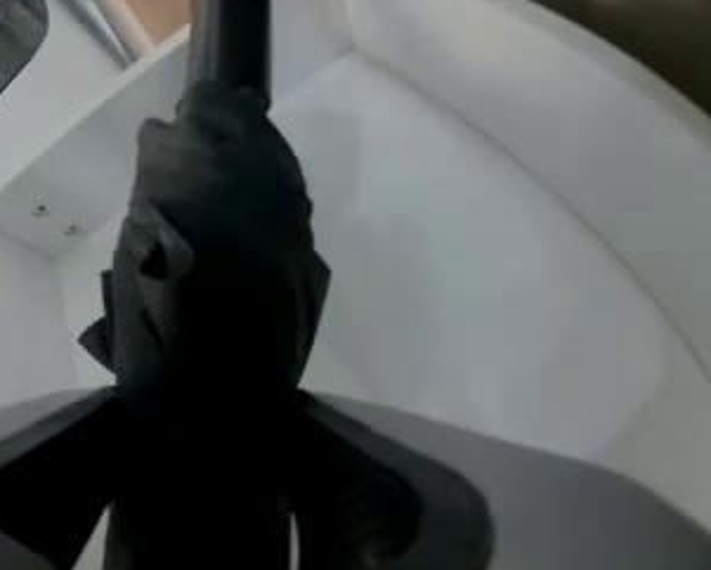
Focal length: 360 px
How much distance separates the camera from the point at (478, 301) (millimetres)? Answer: 181 mm
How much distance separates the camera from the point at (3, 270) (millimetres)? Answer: 146 mm
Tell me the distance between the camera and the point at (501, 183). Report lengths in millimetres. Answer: 196 mm
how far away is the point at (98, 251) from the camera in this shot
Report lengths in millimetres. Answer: 204 mm
